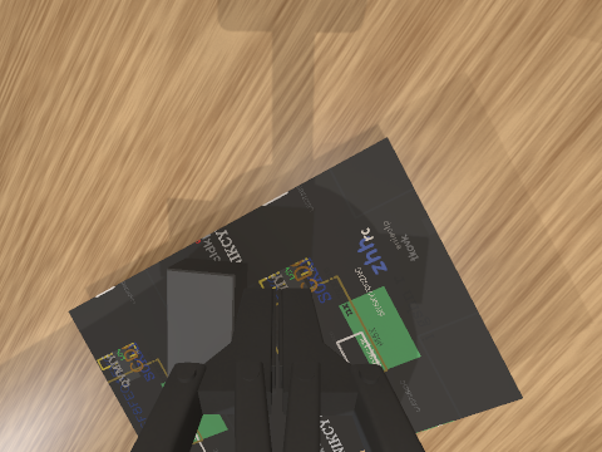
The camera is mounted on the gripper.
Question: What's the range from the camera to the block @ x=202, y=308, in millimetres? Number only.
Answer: 154

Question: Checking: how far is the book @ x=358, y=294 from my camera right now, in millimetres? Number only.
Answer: 168

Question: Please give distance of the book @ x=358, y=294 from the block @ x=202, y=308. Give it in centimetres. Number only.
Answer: 7.0

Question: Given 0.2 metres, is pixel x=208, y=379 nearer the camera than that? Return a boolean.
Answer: True

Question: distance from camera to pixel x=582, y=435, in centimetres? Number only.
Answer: 18.9

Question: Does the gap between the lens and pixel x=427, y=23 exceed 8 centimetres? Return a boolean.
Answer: True

